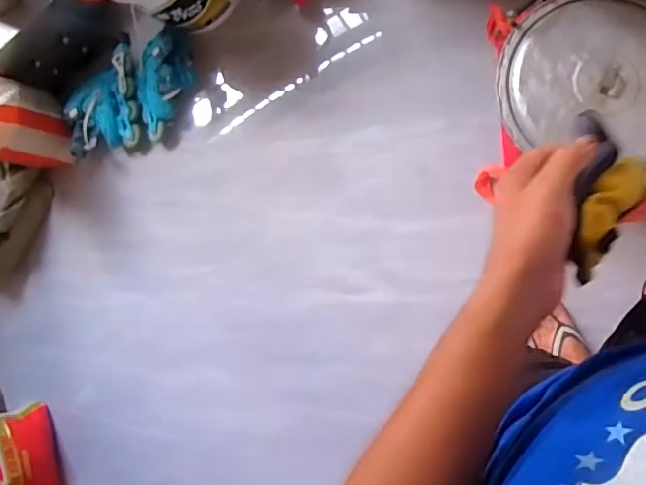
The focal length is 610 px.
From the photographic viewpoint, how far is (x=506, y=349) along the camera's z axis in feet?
1.245

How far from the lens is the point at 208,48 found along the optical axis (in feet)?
5.104

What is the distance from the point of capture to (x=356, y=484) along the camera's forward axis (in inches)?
15.68

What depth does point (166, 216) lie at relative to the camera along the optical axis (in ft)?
5.578

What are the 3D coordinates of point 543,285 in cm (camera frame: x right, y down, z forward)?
(14.5, 2.9, 38.1)

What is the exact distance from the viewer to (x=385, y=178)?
143.0 cm

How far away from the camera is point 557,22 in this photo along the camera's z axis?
3.567 ft

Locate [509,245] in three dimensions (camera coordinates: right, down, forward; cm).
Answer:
(12.0, 0.2, 37.7)

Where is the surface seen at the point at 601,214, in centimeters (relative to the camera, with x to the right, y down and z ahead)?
(20.5, -2.2, 41.4)

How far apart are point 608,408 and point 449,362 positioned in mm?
108

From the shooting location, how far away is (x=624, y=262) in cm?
125.4

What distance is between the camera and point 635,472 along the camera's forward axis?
0.911 ft

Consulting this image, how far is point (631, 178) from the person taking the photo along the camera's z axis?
0.439 metres
